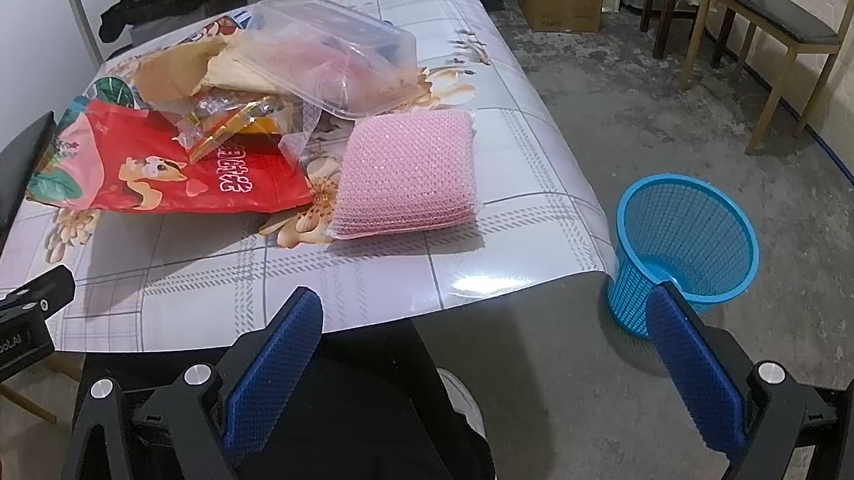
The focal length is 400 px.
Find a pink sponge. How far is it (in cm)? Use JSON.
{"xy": [407, 174], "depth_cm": 23.4}
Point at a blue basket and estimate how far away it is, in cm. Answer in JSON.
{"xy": [687, 232], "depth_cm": 65.4}
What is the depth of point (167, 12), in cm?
83.7
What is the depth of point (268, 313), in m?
0.196
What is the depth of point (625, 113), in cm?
112.1
